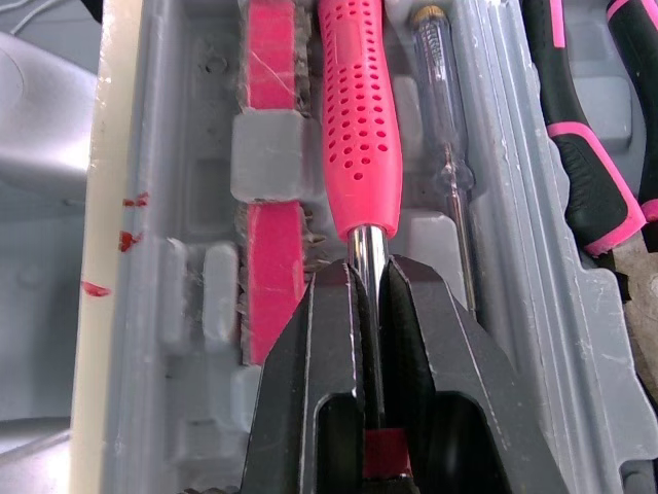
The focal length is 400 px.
1. distance from camera to the pink bar at (269,63)?
about 13.1 cm
2. Camera-to-hammer at (361,113) range?
about 11.2 cm
3. How far from the camera would you say point (366,72) is?
about 12.1 cm
4. Length of the straight line joining point (626,37) and point (612,58)?
about 0.9 cm
